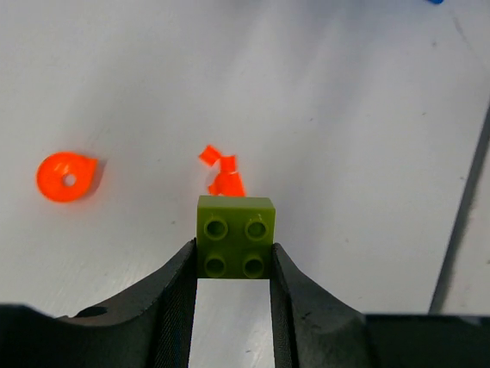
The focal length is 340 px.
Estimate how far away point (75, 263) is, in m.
0.310
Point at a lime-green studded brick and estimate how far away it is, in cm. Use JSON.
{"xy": [236, 235], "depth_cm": 13.8}
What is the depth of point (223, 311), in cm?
32.2
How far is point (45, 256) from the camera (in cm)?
30.7
